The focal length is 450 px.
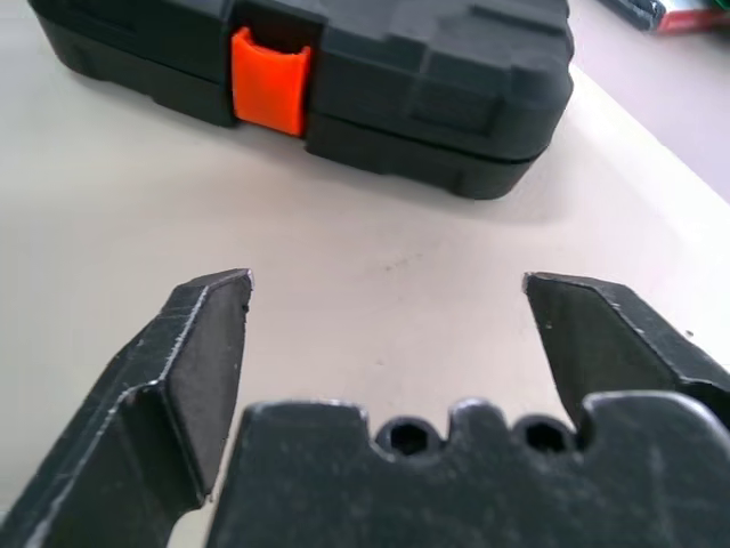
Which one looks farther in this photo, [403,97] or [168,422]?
[403,97]

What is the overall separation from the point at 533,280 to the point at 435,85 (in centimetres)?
10.1

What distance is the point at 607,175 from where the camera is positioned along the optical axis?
9.98 inches

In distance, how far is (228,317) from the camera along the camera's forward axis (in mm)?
87

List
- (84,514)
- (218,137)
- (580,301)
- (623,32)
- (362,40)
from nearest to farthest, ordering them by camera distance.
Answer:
(84,514), (580,301), (362,40), (218,137), (623,32)

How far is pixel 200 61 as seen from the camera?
18.5 centimetres

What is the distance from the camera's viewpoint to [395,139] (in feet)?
0.625

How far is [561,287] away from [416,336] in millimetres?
82

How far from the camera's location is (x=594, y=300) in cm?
7.8

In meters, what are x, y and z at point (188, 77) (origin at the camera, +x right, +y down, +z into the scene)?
(-0.073, -0.083, 0.192)

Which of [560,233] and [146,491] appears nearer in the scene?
[146,491]

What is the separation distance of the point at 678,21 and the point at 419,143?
37.5cm

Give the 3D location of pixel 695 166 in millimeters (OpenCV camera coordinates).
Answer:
(210, -65, 280)

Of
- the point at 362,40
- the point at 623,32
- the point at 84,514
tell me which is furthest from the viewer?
the point at 623,32

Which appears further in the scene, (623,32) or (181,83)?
(623,32)

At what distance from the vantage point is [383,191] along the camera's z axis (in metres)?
0.211

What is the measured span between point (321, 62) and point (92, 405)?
15.2 centimetres

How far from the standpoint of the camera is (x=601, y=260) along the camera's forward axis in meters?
0.212

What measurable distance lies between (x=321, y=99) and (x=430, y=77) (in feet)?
0.146

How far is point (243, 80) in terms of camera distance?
186 millimetres

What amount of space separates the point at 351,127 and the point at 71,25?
0.421 feet

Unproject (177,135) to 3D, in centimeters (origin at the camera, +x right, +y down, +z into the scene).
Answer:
(-8.4, -6.3, 20.9)

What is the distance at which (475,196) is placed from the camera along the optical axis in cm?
21.6
